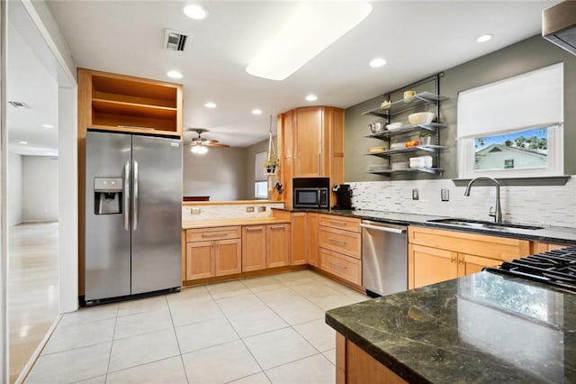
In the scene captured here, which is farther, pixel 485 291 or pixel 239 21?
pixel 239 21

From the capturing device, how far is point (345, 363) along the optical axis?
2.50 feet

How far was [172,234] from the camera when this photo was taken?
334 cm

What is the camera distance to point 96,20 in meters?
2.24

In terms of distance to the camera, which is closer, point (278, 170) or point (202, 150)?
point (278, 170)

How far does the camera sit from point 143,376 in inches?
73.6

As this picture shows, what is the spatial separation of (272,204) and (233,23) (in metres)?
2.82

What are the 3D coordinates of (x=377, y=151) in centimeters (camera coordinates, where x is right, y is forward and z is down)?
(113, 370, -51)

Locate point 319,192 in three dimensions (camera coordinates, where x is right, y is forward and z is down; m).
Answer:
(0.46, 4.35, 0.01)

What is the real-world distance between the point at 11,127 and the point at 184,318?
6291mm

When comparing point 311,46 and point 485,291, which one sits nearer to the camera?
point 485,291

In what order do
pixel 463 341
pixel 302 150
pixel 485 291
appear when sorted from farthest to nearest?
pixel 302 150 → pixel 485 291 → pixel 463 341

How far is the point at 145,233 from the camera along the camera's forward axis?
10.5 feet

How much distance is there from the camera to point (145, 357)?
2.08 meters

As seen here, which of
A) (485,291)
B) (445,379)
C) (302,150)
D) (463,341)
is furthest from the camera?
(302,150)

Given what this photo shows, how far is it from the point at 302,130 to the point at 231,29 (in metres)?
2.27

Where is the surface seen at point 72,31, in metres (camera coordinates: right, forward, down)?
(-1.75, 2.38, -1.30)

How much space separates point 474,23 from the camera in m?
2.26

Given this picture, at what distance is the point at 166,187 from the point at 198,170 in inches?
214

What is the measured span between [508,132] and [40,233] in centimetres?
989

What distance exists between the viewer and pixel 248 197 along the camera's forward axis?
9.08 metres

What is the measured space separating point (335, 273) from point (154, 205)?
7.61 feet

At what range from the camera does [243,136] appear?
729 centimetres
